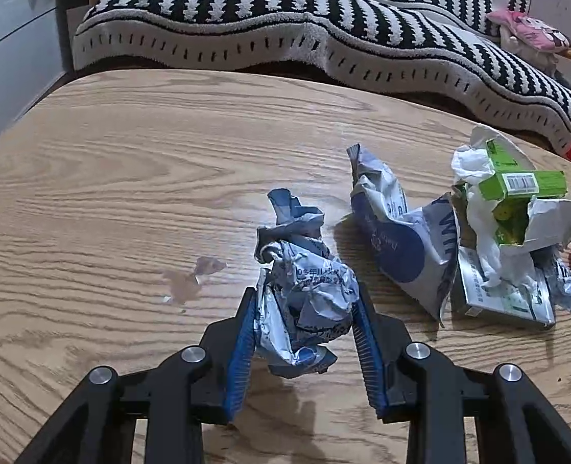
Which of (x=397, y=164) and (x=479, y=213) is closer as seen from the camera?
(x=479, y=213)

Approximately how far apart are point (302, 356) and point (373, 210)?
0.360 ft

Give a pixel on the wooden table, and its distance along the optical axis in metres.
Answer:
[96,202], 0.208 metres

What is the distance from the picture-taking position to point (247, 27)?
0.591 meters

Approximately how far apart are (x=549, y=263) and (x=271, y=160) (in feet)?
0.855

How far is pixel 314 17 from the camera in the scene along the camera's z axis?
0.586 m

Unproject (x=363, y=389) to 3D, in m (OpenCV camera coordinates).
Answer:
(0.042, 0.087, 0.154)

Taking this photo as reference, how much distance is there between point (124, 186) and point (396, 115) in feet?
1.003

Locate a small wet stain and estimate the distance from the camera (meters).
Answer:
(191, 278), 0.184 meters

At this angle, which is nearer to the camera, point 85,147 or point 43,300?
point 43,300

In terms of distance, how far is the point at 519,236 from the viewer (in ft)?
0.623

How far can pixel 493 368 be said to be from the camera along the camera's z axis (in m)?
0.163

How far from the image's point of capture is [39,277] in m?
0.163

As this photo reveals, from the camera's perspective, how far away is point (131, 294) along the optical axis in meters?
0.170

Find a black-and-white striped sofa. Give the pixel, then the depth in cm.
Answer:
(326, 13), 59.1 cm

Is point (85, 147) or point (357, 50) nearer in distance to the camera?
point (85, 147)

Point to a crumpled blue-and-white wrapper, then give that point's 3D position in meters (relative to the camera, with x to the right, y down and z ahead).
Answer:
(301, 293), at (0.005, 0.021, 0.107)

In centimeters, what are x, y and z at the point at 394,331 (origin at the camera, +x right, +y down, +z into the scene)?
(3.3, 3.1, 8.9)

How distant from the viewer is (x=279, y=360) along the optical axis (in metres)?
0.099

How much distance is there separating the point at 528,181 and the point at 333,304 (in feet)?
0.636

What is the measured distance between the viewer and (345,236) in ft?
0.718

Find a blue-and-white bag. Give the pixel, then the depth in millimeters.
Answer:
[407,237], 171 millimeters
